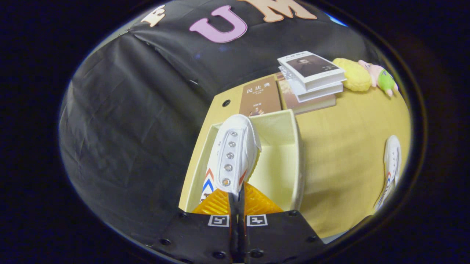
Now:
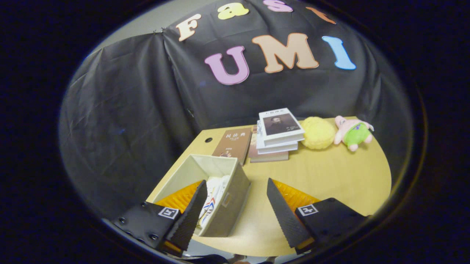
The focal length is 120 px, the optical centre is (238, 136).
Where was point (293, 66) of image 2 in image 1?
[293, 16]
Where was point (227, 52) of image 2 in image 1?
[213, 14]
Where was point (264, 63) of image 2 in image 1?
[261, 15]
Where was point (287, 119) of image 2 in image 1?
[316, 59]
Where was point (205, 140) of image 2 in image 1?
[223, 105]
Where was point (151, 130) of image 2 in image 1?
[156, 115]
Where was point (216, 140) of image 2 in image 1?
[236, 101]
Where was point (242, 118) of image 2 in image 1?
[256, 72]
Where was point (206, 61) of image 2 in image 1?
[191, 28]
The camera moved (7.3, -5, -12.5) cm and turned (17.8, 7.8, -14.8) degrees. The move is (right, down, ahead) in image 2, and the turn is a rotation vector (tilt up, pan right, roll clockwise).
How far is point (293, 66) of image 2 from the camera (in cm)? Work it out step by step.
Same point in image 1: (293, 16)
Lens distortion: too large to triangulate
Depth ≈ 55.4 cm
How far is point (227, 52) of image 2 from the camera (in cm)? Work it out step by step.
Same point in image 1: (213, 14)
Lens distortion: too large to triangulate
Depth ≈ 62.9 cm
